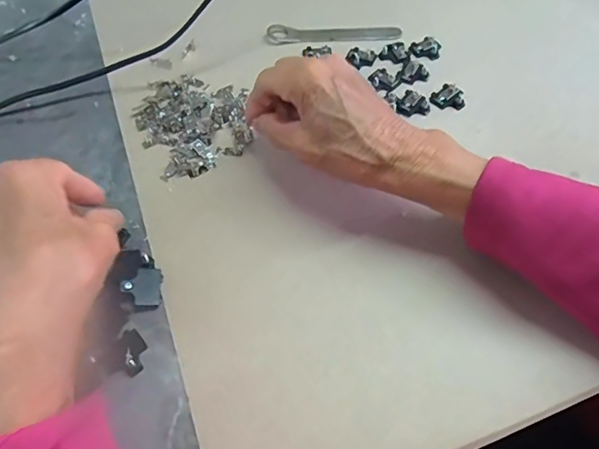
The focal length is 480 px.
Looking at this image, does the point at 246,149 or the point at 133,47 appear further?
the point at 133,47

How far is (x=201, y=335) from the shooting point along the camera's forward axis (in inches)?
10.95

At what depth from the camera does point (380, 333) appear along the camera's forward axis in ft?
0.881

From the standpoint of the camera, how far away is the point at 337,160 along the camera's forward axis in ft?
0.907

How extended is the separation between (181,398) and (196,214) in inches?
4.86

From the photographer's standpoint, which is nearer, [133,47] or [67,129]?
[67,129]

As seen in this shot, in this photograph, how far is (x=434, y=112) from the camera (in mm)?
368

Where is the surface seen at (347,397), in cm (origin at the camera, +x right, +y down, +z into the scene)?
(2.6, 9.3, 25.7)

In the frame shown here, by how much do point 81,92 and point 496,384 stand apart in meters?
0.378

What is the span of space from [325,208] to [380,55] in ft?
0.533

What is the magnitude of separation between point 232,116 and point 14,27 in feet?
0.838

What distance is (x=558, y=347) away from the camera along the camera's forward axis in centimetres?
26.5

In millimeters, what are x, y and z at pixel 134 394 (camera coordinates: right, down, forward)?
(-90, 93, 263)

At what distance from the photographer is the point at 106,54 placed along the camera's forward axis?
42.6 cm

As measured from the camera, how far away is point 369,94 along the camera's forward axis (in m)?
0.281

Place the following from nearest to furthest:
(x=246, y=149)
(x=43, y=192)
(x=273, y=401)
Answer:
(x=43, y=192), (x=273, y=401), (x=246, y=149)

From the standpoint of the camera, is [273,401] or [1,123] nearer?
[273,401]

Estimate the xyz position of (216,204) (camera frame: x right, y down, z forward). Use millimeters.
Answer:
(-58, -14, 335)

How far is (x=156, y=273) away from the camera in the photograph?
300 millimetres

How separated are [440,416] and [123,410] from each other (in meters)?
0.169

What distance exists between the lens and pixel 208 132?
1.209 ft

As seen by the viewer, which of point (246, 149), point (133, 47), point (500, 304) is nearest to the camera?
point (500, 304)

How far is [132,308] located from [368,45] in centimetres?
28.5
